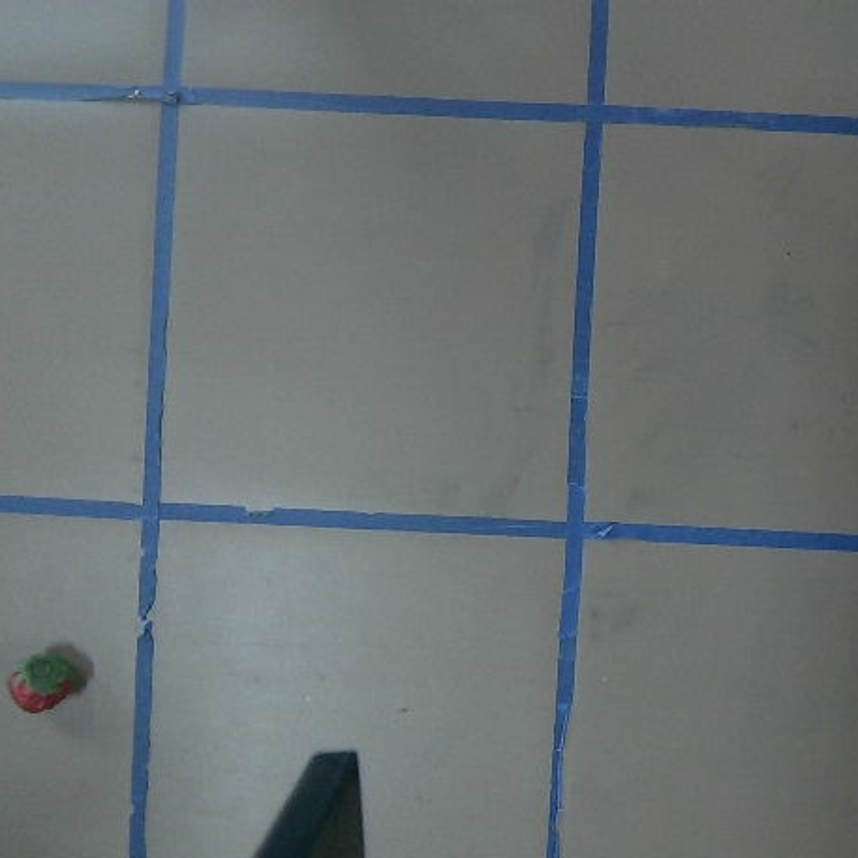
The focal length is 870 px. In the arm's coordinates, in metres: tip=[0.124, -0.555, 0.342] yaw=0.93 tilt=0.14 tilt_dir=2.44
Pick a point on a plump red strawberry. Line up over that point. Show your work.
Plump red strawberry: pixel (45, 680)
Spot straight below the gripper: (578, 576)
Gap right in the image ≈ -0.297 m
Gap up in the image ≈ -0.048 m
Image right, in the arm's axes = (cos(yaw), sin(yaw)) = (cos(0.93), sin(0.93)) = (0.598, 0.802)
Image up, in the arm's axes = (-sin(yaw), cos(yaw)) = (-0.802, 0.598)
Move = gap right × image right + gap up × image up = -0.297 × (0.598, 0.802) + (-0.048) × (-0.802, 0.598) = (-0.139, -0.267) m
Goal = tip + move = (0.124, -0.555) + (-0.139, -0.267) = (-0.015, -0.822) m
Length of the move = √((-0.139)² + (-0.267)²) = 0.301 m
Lined up before the move (within 0.02 m)? 0.301 ≥ 0.02, so no
